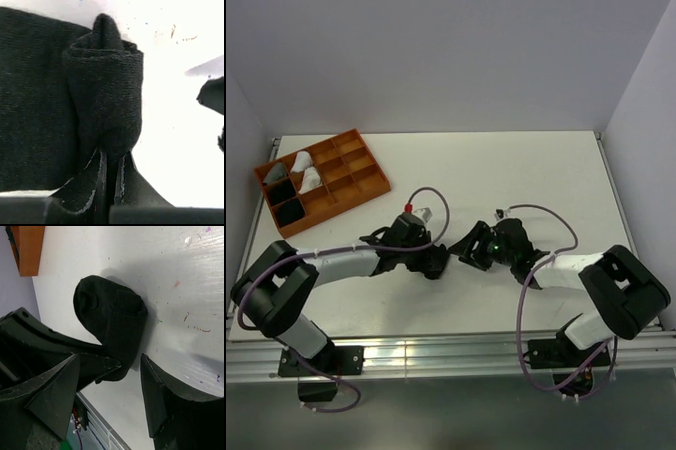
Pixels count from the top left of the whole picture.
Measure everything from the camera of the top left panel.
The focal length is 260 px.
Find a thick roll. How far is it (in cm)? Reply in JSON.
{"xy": [105, 88], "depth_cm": 13.1}
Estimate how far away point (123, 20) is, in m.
0.151
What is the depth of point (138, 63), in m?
0.132
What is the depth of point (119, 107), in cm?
13.5
